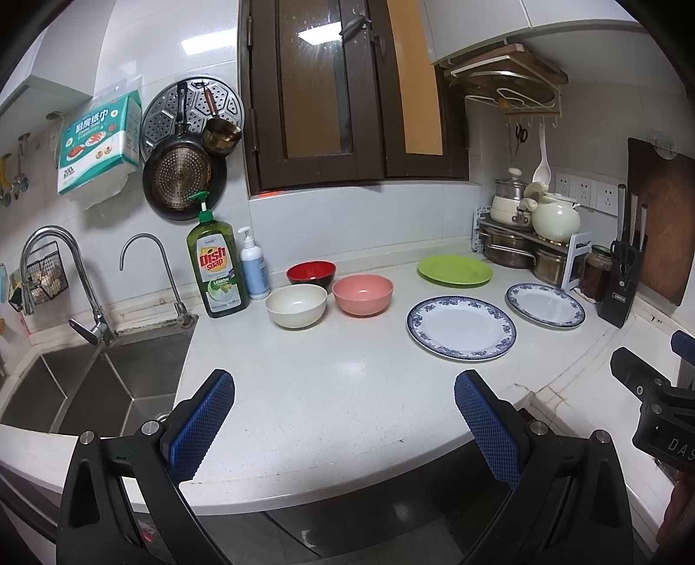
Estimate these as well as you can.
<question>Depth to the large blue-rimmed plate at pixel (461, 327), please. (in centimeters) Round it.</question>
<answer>Approximately 43 centimeters.</answer>
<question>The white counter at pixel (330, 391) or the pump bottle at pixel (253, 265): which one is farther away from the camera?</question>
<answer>The pump bottle.</answer>
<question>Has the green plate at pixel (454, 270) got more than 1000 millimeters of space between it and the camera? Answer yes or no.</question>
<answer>No.</answer>
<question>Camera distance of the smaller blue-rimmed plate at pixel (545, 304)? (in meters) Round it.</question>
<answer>Approximately 0.46 meters.</answer>
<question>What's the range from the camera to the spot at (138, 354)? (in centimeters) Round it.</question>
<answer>Approximately 49 centimeters.</answer>
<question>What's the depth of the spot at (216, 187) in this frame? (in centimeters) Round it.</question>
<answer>Approximately 50 centimeters.</answer>
